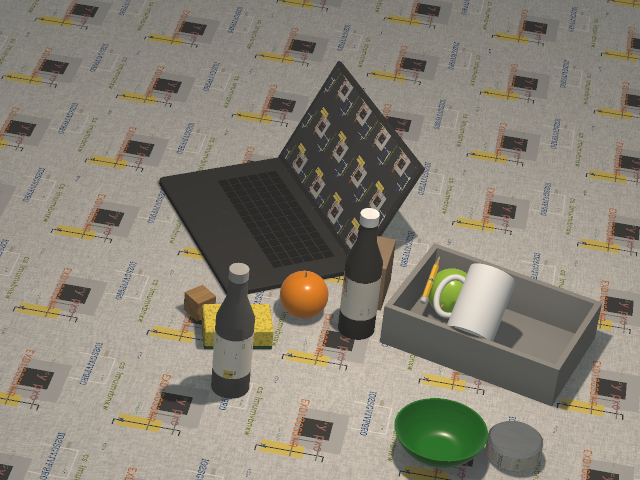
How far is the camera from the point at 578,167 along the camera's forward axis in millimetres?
3817

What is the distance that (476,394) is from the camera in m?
3.27

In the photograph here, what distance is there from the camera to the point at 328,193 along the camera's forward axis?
3.60 m

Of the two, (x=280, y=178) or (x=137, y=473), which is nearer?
(x=137, y=473)

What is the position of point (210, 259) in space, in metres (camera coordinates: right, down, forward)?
(-0.184, 0.033, 3.476)

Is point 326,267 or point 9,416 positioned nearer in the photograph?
point 9,416

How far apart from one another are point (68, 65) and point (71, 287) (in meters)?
0.69

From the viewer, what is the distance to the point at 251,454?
10.220ft

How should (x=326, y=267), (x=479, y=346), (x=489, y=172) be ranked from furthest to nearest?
(x=489, y=172), (x=326, y=267), (x=479, y=346)

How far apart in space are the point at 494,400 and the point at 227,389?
42.3 cm

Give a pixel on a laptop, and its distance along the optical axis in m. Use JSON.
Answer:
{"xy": [300, 192], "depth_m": 3.656}

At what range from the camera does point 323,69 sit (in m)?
4.02

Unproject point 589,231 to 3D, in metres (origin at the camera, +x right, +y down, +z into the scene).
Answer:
(0.476, -0.015, 3.656)

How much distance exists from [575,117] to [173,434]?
1205mm

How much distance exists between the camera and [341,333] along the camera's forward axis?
3.37 m

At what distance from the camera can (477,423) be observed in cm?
316.0

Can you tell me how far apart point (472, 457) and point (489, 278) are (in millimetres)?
330

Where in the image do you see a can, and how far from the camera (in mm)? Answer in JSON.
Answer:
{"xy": [514, 446], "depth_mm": 3127}

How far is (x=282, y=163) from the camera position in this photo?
3.72 m
